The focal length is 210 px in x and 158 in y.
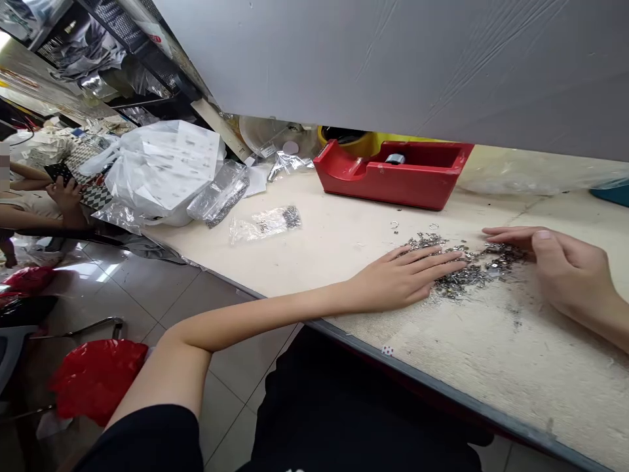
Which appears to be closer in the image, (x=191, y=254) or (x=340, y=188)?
(x=340, y=188)

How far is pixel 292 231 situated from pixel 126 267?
2066 millimetres

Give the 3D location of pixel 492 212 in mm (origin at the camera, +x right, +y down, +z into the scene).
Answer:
(254, -45, 314)

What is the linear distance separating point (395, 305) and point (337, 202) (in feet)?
0.80

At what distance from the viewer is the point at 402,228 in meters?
0.34

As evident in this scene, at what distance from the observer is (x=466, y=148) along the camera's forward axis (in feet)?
0.85

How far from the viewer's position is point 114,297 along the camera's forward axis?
156.1 cm

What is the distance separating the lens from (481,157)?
1.082ft

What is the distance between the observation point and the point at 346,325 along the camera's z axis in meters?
0.28

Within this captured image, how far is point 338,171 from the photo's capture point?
348 millimetres

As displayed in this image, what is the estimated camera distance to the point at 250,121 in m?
0.43

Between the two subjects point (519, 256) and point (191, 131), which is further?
point (191, 131)

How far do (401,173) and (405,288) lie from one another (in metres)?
0.20

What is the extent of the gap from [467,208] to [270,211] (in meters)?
0.34

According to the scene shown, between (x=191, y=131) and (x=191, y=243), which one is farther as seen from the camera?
(x=191, y=243)

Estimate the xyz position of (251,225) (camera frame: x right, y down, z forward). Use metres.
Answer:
(-0.131, -0.029, 0.417)

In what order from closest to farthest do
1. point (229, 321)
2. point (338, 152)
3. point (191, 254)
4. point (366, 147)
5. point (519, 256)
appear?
point (229, 321), point (519, 256), point (338, 152), point (366, 147), point (191, 254)

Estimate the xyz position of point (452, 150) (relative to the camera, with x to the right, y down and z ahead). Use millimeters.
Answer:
(170, -141, 268)

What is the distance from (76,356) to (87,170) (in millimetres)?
1592

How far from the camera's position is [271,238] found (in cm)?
39.2

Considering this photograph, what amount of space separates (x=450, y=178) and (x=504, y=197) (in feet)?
0.43

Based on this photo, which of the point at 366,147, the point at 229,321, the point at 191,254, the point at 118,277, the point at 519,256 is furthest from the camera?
the point at 118,277

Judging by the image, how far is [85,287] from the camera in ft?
5.87
